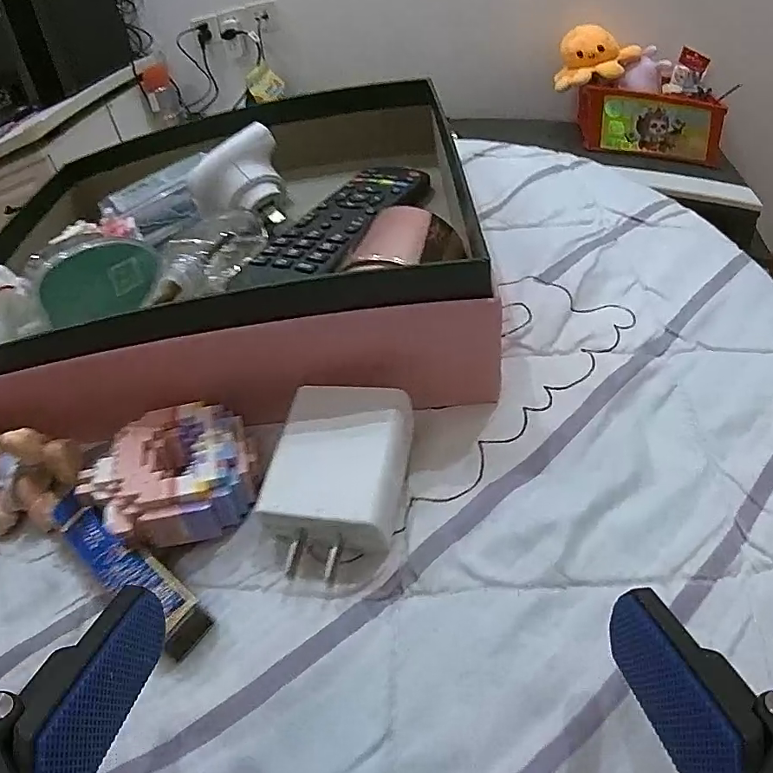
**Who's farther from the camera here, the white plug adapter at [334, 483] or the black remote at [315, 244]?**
black remote

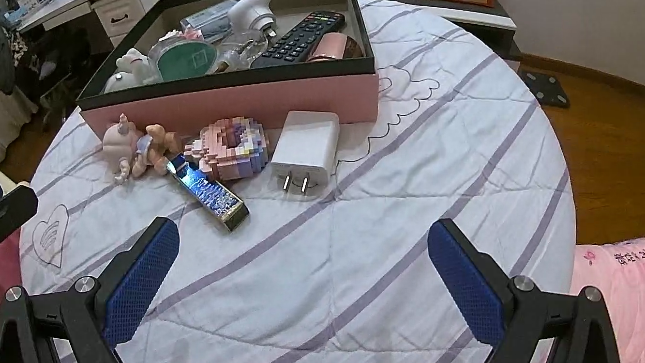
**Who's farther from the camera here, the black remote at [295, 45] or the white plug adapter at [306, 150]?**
black remote

